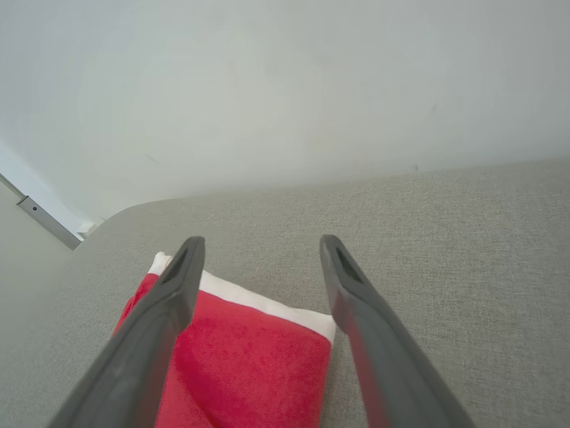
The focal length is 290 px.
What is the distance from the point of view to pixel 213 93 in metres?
0.429

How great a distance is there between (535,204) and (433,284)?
10.4 centimetres

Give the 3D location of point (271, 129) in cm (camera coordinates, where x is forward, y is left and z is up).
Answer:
(44.0, 2.1, 12.8)

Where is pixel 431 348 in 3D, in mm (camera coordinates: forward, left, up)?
(149, -74, -68)

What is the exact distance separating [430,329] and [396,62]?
11.69 inches

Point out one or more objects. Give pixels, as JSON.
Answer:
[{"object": "garment", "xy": [243, 368]}]

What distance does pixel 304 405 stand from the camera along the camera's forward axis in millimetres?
149

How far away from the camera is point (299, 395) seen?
152mm

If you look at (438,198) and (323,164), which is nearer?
(438,198)

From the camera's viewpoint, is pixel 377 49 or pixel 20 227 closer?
pixel 377 49

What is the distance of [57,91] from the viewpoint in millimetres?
526

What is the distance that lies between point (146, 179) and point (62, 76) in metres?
0.236

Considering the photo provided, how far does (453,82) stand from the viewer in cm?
32.9

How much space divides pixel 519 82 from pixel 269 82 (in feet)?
0.932

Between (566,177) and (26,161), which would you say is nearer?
(566,177)

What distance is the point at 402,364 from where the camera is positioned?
0.201 ft

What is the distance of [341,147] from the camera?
1.404ft

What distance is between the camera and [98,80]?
1.573ft
